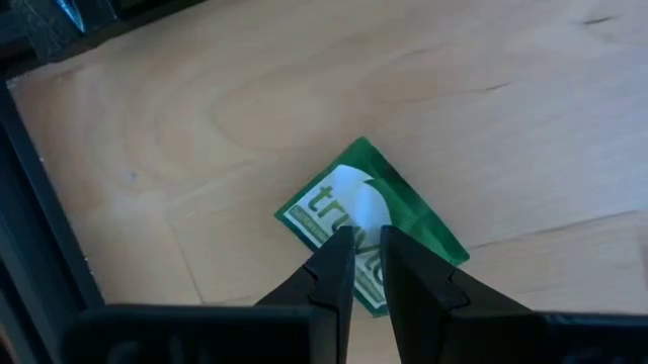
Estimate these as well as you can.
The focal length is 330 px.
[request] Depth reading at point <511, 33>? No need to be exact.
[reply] 94 mm
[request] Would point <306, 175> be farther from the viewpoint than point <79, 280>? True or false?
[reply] False
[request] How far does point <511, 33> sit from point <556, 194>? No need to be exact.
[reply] 51 mm
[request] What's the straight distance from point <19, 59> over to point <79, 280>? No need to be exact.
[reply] 84 mm
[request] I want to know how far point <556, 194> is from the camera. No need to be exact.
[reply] 101 mm
